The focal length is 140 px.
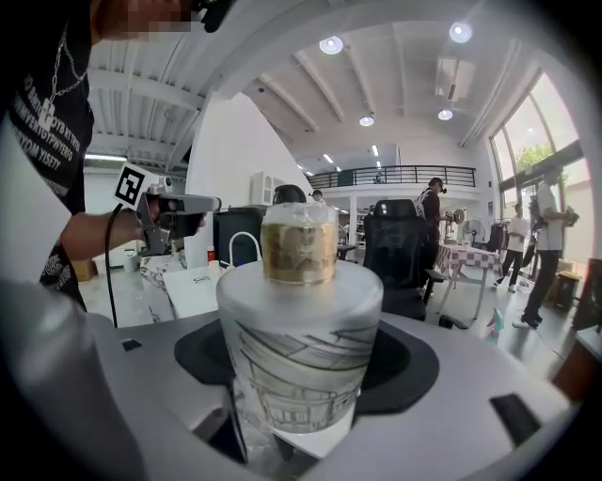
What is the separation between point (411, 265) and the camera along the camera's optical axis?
0.95 metres

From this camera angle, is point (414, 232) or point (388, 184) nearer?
point (414, 232)

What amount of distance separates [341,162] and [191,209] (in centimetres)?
886.8

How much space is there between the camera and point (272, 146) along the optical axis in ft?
9.47

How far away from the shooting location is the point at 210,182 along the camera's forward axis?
1231mm

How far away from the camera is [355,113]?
4.95m

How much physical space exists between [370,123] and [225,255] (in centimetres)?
622.2

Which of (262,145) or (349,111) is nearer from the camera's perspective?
(262,145)

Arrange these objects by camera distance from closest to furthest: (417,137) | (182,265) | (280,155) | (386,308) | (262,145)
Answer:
(386,308)
(182,265)
(262,145)
(280,155)
(417,137)

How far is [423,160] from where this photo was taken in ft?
14.16

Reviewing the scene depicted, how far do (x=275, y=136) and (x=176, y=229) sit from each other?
361.7cm

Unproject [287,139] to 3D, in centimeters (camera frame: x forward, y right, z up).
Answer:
(677.2, -81.5, 541.9)

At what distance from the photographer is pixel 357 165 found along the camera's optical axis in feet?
23.90

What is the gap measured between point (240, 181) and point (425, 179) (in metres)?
6.50

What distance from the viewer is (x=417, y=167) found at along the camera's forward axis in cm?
449.4

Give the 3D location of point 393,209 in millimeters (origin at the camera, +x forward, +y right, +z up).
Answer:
(1068, 771, 246)

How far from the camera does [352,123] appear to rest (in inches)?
219.83
